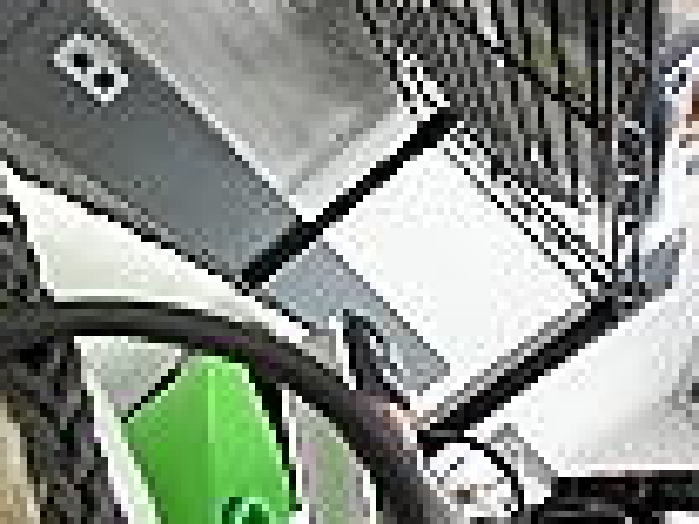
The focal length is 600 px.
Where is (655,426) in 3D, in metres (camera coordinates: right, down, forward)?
(2.036, 1.108, 4.170)

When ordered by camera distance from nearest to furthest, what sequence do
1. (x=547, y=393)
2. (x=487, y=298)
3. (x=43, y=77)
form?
(x=43, y=77), (x=487, y=298), (x=547, y=393)

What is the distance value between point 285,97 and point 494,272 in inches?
30.74

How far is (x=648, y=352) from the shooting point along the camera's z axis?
3.04 m

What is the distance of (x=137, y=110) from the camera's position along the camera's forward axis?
0.58m

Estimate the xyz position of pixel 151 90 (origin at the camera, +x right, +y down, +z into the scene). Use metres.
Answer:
(-0.192, -0.166, 0.577)

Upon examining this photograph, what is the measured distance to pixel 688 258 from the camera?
225.3cm

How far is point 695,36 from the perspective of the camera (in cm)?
32.8

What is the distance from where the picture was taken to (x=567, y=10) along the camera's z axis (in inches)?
14.00

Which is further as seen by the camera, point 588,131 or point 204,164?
point 204,164

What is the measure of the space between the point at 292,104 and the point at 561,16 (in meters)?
0.43

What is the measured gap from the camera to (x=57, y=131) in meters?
0.55

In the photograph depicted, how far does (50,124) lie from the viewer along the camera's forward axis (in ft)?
1.77

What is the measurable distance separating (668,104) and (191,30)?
0.45m

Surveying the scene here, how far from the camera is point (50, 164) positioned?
0.62m

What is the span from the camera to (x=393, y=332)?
4.062 ft

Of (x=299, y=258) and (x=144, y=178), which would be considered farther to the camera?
(x=299, y=258)

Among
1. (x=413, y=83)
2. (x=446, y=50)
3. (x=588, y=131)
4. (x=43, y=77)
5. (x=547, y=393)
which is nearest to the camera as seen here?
(x=588, y=131)

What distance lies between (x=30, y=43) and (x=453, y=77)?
1.286ft

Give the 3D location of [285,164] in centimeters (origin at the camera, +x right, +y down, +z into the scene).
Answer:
(-8.6, -12.9, 80.5)

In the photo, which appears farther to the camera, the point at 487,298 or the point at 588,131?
the point at 487,298

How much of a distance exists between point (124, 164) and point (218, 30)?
0.556 feet

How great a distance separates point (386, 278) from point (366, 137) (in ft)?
1.15
